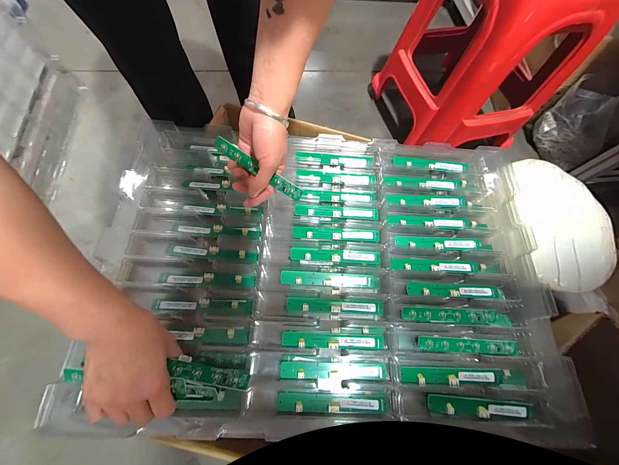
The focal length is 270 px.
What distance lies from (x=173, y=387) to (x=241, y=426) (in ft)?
0.326

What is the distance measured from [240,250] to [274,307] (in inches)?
4.01

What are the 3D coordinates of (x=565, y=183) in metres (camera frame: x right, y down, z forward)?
(0.527, -0.101, 0.548)

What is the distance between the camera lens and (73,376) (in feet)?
0.958

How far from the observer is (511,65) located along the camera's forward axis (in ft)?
1.955

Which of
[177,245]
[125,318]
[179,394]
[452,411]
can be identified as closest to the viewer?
[125,318]

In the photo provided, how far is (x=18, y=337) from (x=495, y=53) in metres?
1.226

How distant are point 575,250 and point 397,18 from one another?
104.6cm

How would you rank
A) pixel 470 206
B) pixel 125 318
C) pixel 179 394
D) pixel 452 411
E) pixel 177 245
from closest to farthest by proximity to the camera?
pixel 125 318, pixel 179 394, pixel 452 411, pixel 177 245, pixel 470 206

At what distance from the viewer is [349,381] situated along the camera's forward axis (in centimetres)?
35.2

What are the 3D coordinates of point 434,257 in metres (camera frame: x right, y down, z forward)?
(0.202, 0.040, 0.431)

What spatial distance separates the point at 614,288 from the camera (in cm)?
73.8

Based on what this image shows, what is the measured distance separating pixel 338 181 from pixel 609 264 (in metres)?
0.520

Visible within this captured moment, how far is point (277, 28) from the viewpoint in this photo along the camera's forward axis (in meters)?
0.270

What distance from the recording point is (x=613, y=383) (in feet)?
1.630

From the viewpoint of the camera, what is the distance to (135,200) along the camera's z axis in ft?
1.385

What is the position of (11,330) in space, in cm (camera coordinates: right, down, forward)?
(-67.1, 22.1, 60.0)

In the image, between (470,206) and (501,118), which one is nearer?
(470,206)

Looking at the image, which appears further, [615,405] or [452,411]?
[615,405]

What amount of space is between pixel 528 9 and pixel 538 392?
664 millimetres

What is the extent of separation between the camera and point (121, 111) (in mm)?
857

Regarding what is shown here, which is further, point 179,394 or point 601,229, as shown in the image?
point 601,229

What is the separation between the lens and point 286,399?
1.100ft
